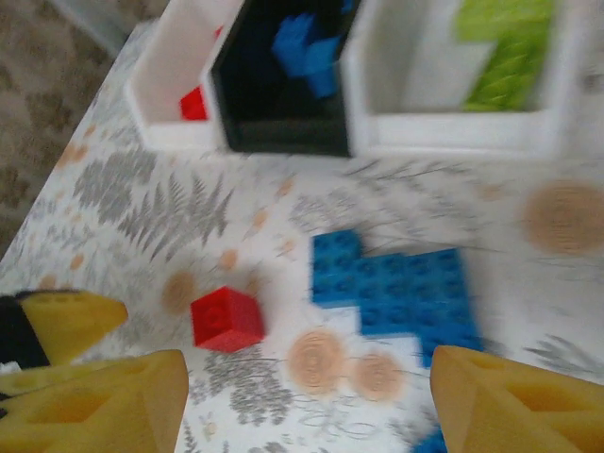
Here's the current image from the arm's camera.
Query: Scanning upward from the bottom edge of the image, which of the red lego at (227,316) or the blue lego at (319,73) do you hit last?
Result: The blue lego.
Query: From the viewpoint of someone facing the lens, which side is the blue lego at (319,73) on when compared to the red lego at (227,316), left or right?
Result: Left.
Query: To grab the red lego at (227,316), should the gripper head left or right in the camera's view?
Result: Left.
